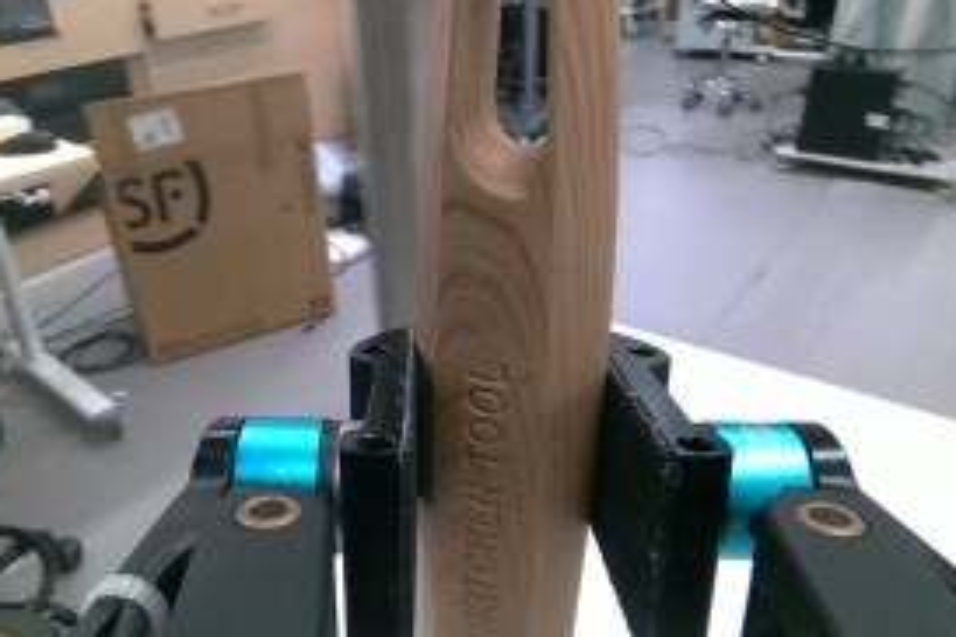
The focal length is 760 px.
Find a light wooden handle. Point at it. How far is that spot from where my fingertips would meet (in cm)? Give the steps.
Where the fingertips would meet: at (492, 406), depth ≈ 11.4 cm
Light wooden handle: at (523, 197), depth ≈ 8.4 cm
Forward = object depth - fingertip depth = 8.4 - 11.4 = -3.0 cm
Right of the fingertips ≈ 0.1 cm
Down from the fingertips ≈ -2.5 cm
Total distance = √(forward² + right² + down²) = √((-3.0)² + 0.1² + (-2.5)²) = 3.9 cm
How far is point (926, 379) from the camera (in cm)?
182.3
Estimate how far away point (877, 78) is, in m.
2.779
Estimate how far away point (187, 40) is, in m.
2.608
